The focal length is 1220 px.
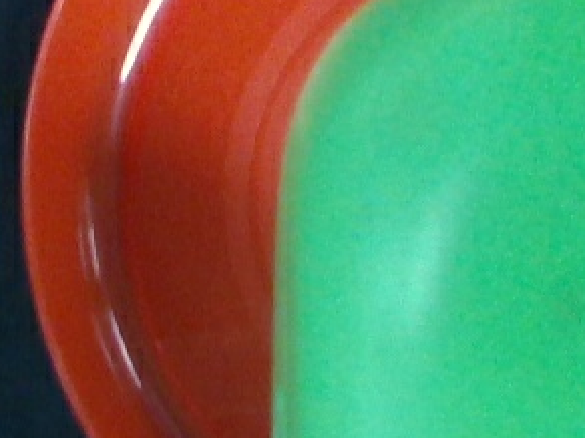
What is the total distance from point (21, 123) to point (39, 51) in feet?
0.074

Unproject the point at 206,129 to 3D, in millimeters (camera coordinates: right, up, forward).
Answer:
(-17, 18, 247)

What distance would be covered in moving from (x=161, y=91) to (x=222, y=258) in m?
0.035

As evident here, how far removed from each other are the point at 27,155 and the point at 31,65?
0.028 m

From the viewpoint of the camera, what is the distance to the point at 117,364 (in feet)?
0.772

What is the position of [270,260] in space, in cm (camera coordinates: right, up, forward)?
(-0.4, -0.8, 24.5)

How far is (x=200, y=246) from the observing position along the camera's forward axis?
0.245 meters

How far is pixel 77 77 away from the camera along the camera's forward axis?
236mm

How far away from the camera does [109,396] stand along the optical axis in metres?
0.231

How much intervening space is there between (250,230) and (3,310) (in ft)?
0.173

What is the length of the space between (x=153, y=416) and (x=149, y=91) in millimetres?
65

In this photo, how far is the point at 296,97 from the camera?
24.8cm

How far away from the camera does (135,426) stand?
23.3 centimetres

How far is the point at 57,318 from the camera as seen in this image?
0.229 metres

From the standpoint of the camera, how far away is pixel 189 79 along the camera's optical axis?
0.247m

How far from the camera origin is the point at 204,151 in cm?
24.6

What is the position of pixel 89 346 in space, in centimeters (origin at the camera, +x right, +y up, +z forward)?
(-3.9, -2.4, 23.2)

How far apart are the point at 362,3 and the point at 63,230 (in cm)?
7.5
